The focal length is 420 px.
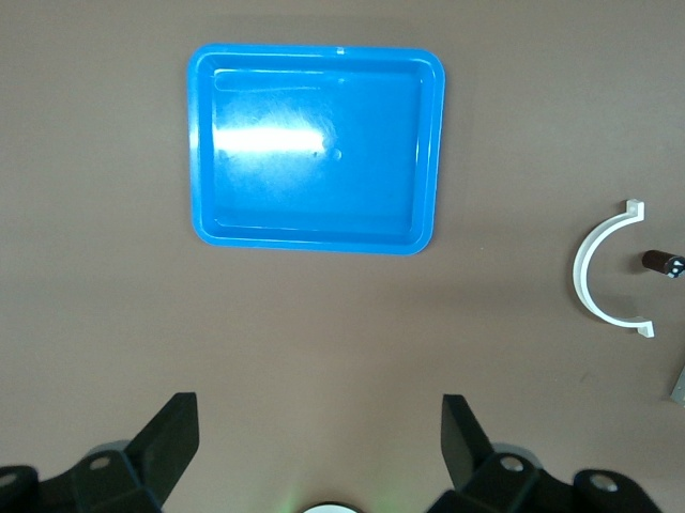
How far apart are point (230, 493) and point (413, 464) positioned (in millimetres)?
314

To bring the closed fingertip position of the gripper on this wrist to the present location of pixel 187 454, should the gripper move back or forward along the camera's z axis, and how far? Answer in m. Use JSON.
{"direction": "back", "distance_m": 0.020}

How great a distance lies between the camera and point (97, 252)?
0.618 m

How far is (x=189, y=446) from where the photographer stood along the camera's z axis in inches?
5.66

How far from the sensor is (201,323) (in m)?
0.635

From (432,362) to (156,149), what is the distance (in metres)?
0.510

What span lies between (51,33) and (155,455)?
663mm

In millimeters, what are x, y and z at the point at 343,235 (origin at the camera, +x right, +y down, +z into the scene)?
(-4, -36, 591)

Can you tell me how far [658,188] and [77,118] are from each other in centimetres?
81.3

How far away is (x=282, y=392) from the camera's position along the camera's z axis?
654 mm

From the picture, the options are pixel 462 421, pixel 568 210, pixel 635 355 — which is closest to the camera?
pixel 462 421

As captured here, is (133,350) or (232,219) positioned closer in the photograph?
(232,219)

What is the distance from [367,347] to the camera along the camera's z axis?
0.631 meters

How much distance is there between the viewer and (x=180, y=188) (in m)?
0.593

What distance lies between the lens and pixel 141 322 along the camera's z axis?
25.15 inches

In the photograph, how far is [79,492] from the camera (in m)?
0.094

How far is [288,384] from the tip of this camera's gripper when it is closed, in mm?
509

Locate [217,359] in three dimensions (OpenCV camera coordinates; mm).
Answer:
(-200, 154, 646)

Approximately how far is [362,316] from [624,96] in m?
0.463

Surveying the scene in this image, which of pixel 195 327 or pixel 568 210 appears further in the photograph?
pixel 195 327

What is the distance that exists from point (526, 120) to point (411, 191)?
0.178 meters

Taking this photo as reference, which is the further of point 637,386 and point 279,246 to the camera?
point 637,386

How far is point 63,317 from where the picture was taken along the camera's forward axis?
643 mm

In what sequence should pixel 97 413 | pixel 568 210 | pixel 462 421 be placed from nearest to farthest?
pixel 462 421
pixel 568 210
pixel 97 413

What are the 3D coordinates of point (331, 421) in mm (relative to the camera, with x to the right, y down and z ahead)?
(-23, 257, 661)

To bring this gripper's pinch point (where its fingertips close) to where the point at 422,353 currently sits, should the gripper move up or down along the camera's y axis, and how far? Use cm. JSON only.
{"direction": "down", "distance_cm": 7.8}

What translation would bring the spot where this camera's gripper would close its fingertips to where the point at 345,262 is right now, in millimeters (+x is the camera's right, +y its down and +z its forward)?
(9, -60, 441)
